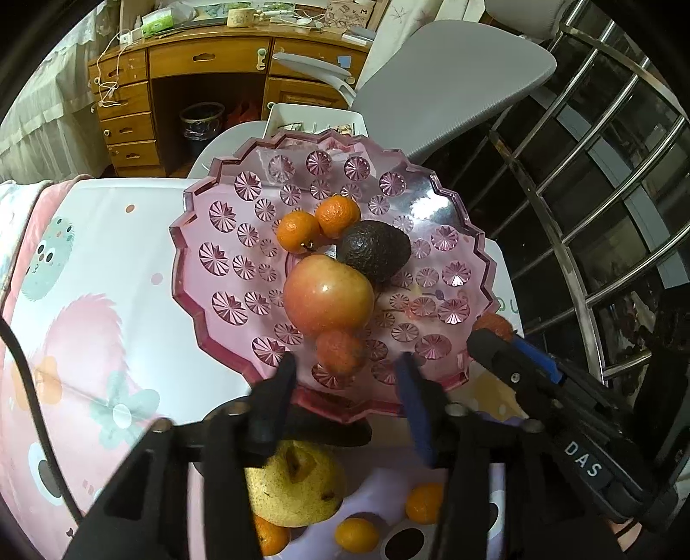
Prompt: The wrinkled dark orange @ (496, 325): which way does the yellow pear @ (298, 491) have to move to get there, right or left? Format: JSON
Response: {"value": "right"}

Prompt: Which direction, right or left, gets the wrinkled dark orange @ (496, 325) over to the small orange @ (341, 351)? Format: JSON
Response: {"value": "left"}

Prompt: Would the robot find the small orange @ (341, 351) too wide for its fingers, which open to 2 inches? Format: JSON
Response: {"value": false}

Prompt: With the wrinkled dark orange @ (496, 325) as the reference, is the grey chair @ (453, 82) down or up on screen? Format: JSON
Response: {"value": "up"}

